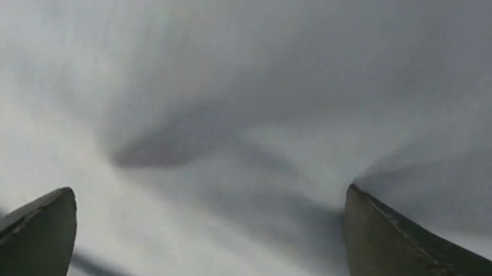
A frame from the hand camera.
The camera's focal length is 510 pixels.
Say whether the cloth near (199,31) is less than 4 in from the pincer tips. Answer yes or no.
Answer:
yes
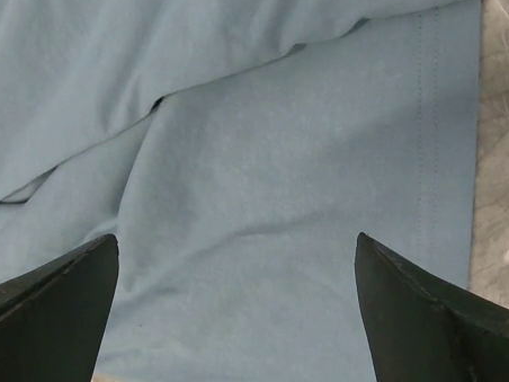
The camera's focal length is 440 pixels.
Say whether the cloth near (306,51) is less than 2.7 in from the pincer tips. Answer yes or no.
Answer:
no
